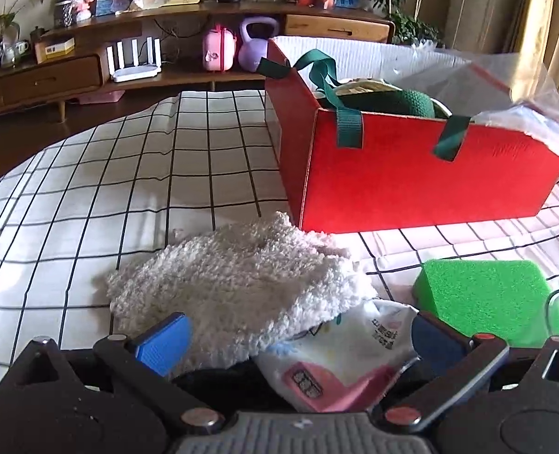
Give a pixel on the tissue pack, and its distance along the optical axis in cm. Write n/a for anything that's not in the picture.
(338,364), 15.2 cm
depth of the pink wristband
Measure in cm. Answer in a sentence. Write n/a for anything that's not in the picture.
n/a
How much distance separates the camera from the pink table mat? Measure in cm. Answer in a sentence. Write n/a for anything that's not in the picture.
n/a
Locate a white fluffy towel and estimate the distance from the camera (cm). Write n/a for anything that's not in the picture.
(241,290), 19.1 cm
